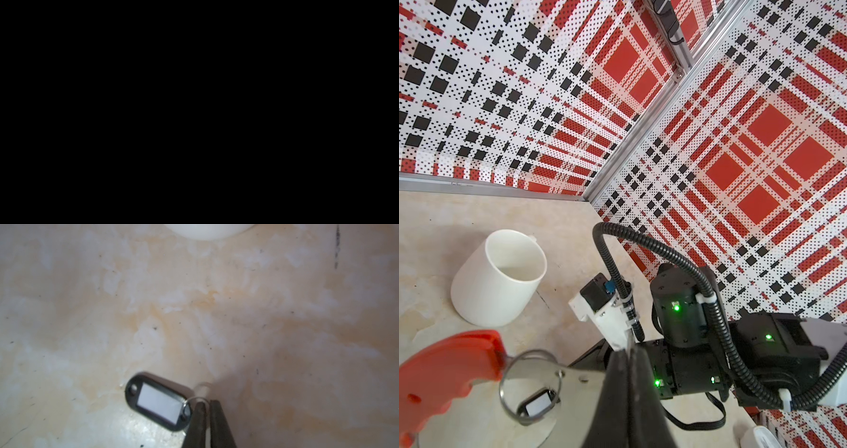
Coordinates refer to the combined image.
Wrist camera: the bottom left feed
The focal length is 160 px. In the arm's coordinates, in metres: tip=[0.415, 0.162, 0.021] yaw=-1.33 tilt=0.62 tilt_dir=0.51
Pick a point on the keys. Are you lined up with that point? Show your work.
Keys: pixel (159, 401)
Going straight down, the gripper lands at: (207, 409)
Gap right in the picture ≈ -0.032 m
Gap up in the picture ≈ 0.004 m
Picture right, in the arm's axes = (cos(yaw), sin(yaw)) = (cos(-1.33), sin(-1.33)) = (0.238, -0.971)
Picture up, in the arm's axes = (-sin(yaw), cos(yaw)) = (0.971, 0.238)
Move = gap right * picture right + gap up * picture up = -0.032 * (0.238, -0.971) + 0.004 * (0.971, 0.238) = (-0.004, 0.032) m
Target = tip + move = (0.415, 0.162) + (-0.004, 0.032) = (0.411, 0.194) m
Length of the move = sqrt((-0.004)^2 + 0.032^2) = 0.032 m
Lined up (within 0.02 m)? 0.032 >= 0.02, so no
